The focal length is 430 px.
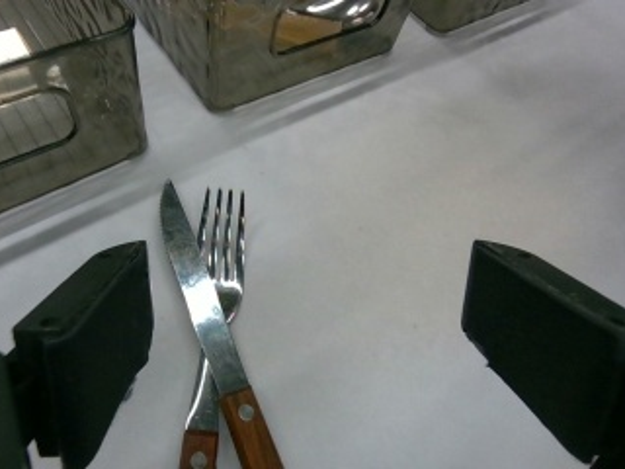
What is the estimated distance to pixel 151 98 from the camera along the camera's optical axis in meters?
0.240

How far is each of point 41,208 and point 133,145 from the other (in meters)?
0.053

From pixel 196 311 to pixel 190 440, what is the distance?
0.168 feet

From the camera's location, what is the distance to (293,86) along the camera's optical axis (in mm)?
269

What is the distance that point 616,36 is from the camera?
0.382 m

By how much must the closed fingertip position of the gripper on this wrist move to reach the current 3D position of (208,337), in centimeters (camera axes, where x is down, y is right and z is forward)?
(3.6, -4.4, 6.2)

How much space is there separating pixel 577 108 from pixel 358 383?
0.876 ft

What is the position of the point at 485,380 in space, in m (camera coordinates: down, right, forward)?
(0.067, 0.079, 0.201)

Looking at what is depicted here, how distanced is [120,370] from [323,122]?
21.3cm

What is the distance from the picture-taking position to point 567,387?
0.075 m

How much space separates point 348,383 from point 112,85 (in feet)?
0.533

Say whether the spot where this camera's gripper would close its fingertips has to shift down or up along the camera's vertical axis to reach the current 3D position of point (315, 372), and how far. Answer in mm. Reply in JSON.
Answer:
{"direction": "down", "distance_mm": 52}

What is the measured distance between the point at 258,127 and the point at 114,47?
10.0 cm

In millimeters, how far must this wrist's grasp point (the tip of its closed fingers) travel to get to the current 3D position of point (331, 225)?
112

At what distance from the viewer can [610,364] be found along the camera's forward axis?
0.221 feet

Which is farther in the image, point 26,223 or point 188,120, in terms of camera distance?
point 188,120

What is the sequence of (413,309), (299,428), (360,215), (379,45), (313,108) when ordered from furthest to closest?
(379,45) > (313,108) > (360,215) > (413,309) > (299,428)

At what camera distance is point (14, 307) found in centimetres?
16.8

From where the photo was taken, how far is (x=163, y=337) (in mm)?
177

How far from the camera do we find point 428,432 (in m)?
0.183

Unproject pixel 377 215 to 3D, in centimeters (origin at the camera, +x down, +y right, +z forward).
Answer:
(-1.0, 3.5, 23.4)

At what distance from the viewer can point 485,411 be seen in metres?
0.194

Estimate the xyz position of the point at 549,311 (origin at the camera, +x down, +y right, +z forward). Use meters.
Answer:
(0.013, 0.041, 0.077)

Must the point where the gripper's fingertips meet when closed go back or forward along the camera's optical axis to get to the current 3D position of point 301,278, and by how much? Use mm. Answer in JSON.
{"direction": "forward", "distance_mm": 91}

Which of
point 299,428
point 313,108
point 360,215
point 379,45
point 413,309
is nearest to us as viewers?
point 299,428

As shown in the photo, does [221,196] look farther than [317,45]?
No

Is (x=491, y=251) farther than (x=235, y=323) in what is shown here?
No
